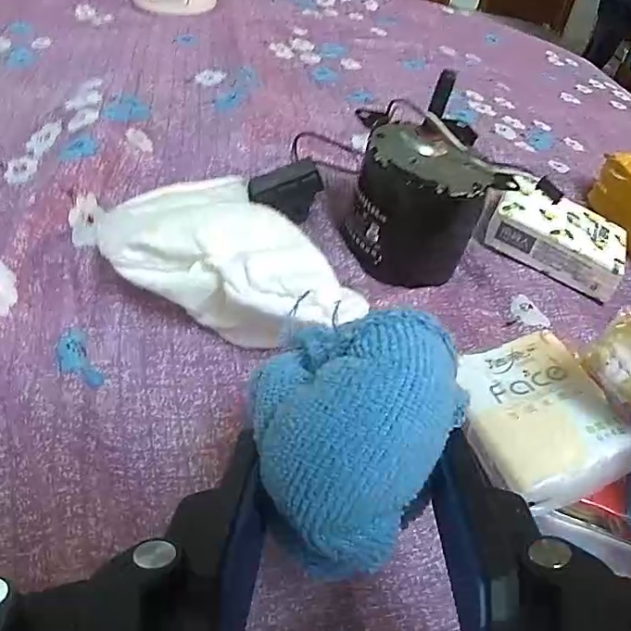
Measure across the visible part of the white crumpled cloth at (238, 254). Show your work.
Real size: about 4.6 cm
Opposite edges: (188, 314), (275, 212)
Size in the image = sqrt((275 - 188)^2 + (314 - 212)^2) = 134 px
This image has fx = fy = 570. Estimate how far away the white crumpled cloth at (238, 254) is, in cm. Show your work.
Distance = focal length * real size / size in the image = 570 * 4.6 / 134 = 19.6 cm
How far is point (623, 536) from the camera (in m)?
0.162
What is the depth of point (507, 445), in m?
0.165
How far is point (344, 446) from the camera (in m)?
0.091
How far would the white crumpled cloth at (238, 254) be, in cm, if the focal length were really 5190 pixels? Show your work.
Distance = focal length * real size / size in the image = 5190 * 4.6 / 134 = 178.2 cm
